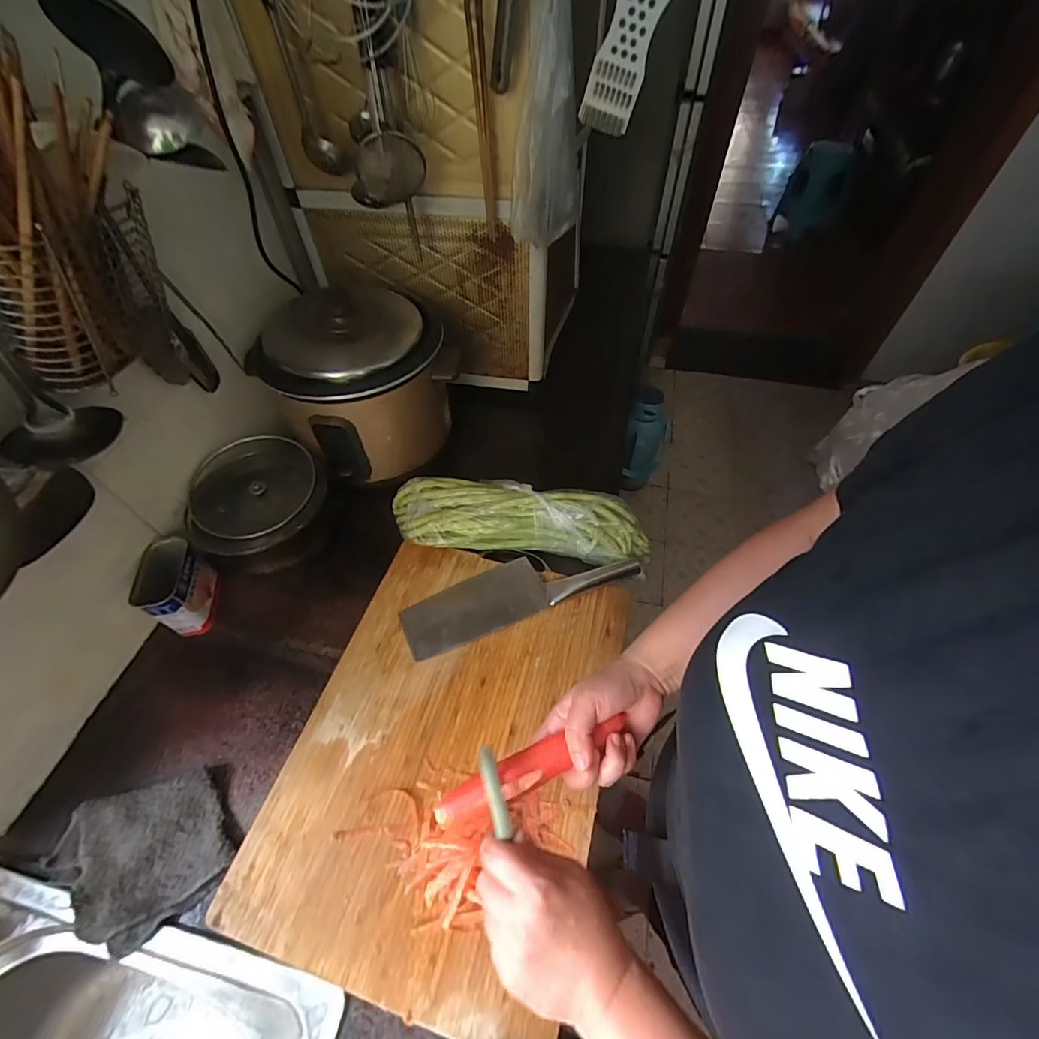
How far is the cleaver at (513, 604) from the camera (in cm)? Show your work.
Endpoints: (412, 656), (639, 562)
Real span ≈ 32.5 cm
Apparent span = sqrt((639 - 412)^2 + (656 - 562)^2) = 246 px
Focal length ≈ 460 px
Distance from the camera = focal length * real span / apparent span = 460 * 32.5 / 246 = 60.8 cm
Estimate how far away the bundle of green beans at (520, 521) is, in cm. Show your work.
Endpoints: (392, 504), (646, 535)
Real span ≈ 35.7 cm
Apparent span = sqrt((646 - 392)^2 + (535 - 504)^2) = 256 px
Distance from the camera = focal length * real span / apparent span = 460 * 35.7 / 256 = 64.1 cm
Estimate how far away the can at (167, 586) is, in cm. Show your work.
Endpoints: (176, 535), (176, 633)
Real span ≈ 12.7 cm
Apparent span = 633 - 535 = 98 px
Distance from the camera = focal length * real span / apparent span = 460 * 12.7 / 98 = 59.6 cm
